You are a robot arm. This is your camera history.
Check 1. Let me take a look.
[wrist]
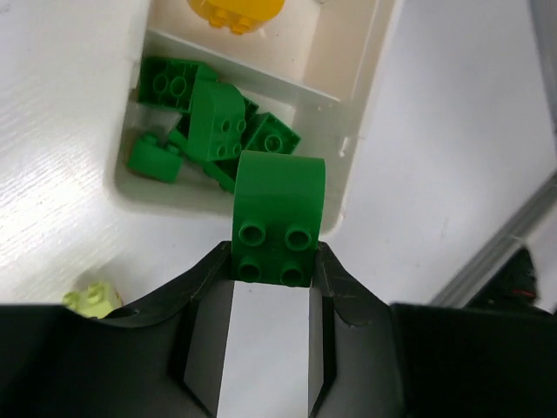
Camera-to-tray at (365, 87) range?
About 215 millimetres.

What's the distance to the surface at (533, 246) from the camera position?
About 480 millimetres from the camera.

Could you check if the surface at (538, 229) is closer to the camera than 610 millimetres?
Yes

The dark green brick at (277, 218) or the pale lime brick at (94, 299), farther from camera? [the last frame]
I'd go with the pale lime brick.

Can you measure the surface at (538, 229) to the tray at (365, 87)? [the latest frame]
It comes to 419 millimetres.

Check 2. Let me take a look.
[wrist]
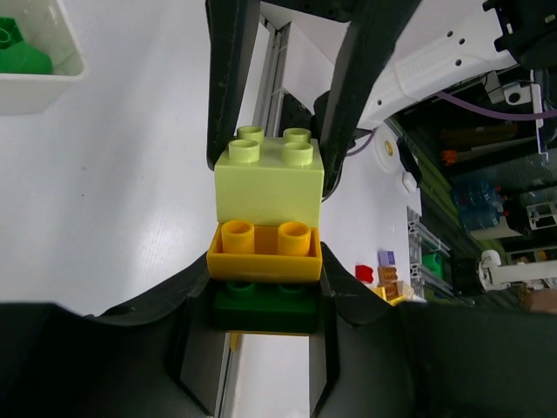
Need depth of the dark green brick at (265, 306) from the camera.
I'd say 104 millimetres.

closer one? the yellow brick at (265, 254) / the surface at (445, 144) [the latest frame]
The yellow brick at (265, 254) is nearer the lens.

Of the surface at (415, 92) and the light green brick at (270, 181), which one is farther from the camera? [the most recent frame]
the surface at (415, 92)

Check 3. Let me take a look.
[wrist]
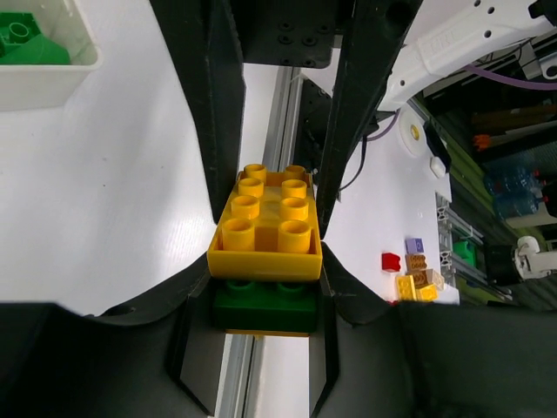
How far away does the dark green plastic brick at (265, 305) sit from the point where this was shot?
Depth: 104 millimetres.

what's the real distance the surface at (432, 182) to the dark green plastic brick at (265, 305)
Approximately 898 millimetres.

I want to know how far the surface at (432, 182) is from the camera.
It's 896 millimetres away.

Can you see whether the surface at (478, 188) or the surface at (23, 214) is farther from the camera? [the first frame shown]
That would be the surface at (478, 188).

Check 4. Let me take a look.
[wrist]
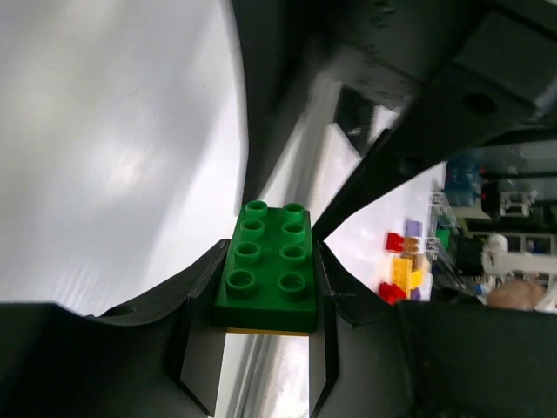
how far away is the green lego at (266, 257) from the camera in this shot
About 126 millimetres from the camera.

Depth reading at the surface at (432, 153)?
The camera is 100 millimetres from the surface at (432, 153).

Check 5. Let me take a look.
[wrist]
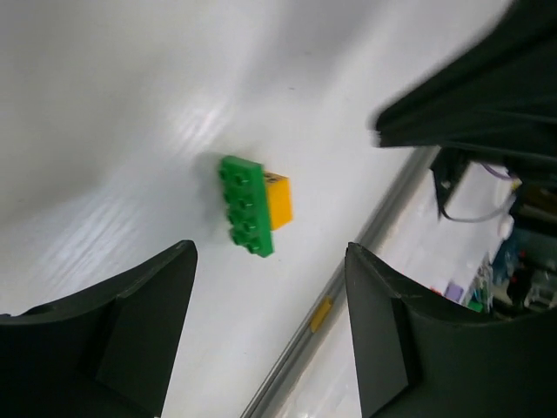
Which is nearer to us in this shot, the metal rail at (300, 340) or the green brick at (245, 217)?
The green brick is in front.

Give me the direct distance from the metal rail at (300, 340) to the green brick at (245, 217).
Around 187 millimetres.

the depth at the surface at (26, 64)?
About 138 millimetres.

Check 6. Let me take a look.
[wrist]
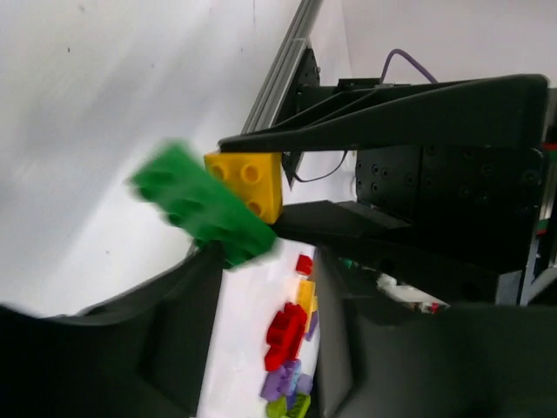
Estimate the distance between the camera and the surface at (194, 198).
141 millimetres from the camera.

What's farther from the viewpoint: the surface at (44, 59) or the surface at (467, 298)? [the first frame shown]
The surface at (467, 298) is farther.

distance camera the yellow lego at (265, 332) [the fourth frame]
I'd estimate 111 millimetres.

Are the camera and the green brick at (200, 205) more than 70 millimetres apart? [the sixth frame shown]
Yes

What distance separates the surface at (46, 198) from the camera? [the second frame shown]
I'd say 317 millimetres.

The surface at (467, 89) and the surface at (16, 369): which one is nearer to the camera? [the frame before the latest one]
That's the surface at (16, 369).

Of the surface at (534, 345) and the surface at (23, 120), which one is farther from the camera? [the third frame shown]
The surface at (23, 120) is farther.

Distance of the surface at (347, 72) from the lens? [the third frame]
Around 102 millimetres.

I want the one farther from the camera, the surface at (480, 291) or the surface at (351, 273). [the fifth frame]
The surface at (480, 291) is further away.

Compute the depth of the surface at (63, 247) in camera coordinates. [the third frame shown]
311 millimetres, roughly.

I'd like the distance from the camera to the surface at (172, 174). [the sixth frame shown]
About 139 millimetres.

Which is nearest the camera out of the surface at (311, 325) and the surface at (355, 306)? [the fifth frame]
The surface at (355, 306) sits closer.

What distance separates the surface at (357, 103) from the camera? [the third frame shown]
Around 107 millimetres.

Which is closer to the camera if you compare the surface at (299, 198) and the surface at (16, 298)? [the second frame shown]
The closer one is the surface at (299, 198).

